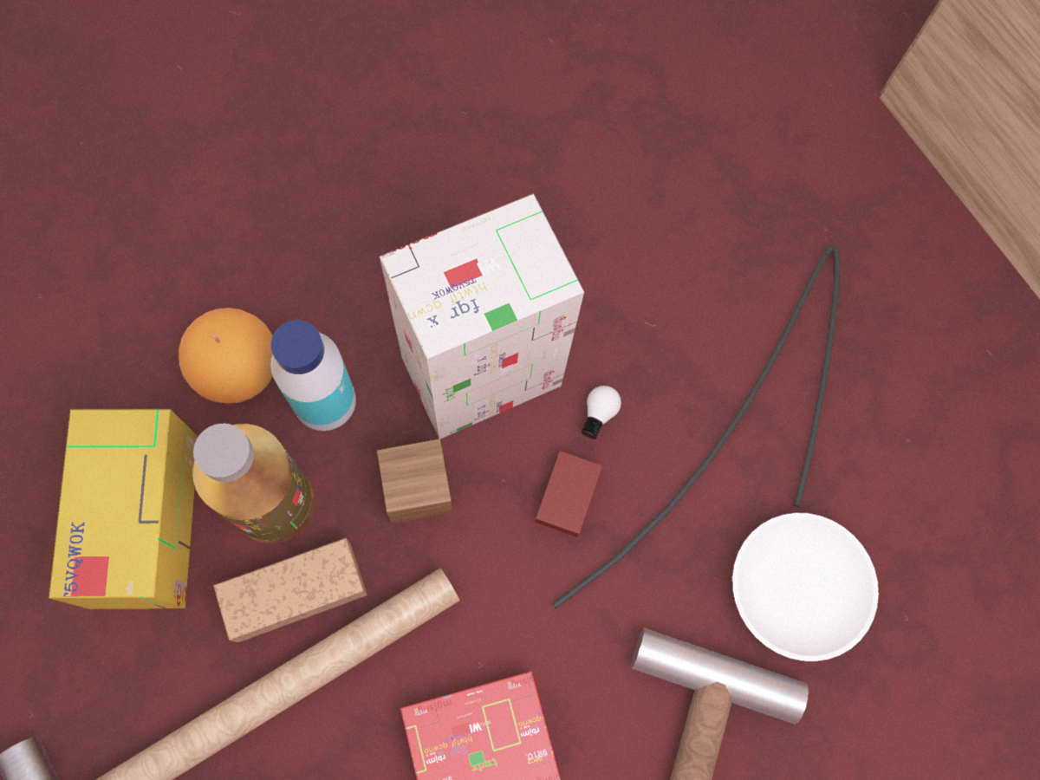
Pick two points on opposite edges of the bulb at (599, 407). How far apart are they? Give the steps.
True span: about 3.3 cm
Endpoints: (583, 427), (614, 390)
Span in pixels = sqrt((614 - 583)^2 + (427 - 390)^2) = 48 px
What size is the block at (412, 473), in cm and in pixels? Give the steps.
True span: about 4.9 cm
Endpoints: (408, 444), (420, 517)
Span in pixels = sqrt((420 - 408)^2 + (517 - 444)^2) = 74 px
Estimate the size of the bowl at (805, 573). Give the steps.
True span: about 9.5 cm
Endpoints: (805, 514), (805, 659)
Span in pixels = 659 - 514 = 145 px
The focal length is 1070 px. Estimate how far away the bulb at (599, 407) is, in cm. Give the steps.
Depth = focal length * true span / span in pixels = 1070 * 3.3 / 48 = 73.6 cm
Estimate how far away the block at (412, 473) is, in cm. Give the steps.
Depth = focal length * true span / span in pixels = 1070 * 4.9 / 74 = 70.9 cm
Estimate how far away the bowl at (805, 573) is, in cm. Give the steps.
Depth = focal length * true span / span in pixels = 1070 * 9.5 / 145 = 70.1 cm
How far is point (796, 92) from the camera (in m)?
0.837
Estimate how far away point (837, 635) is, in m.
0.703
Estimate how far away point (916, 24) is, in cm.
85.8
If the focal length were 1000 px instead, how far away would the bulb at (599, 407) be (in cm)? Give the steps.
Depth = focal length * true span / span in pixels = 1000 * 3.3 / 48 = 68.8 cm
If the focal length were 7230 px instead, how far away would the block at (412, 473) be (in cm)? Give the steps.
Depth = focal length * true span / span in pixels = 7230 * 4.9 / 74 = 478.7 cm
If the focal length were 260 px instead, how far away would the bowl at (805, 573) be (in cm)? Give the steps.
Depth = focal length * true span / span in pixels = 260 * 9.5 / 145 = 17.0 cm
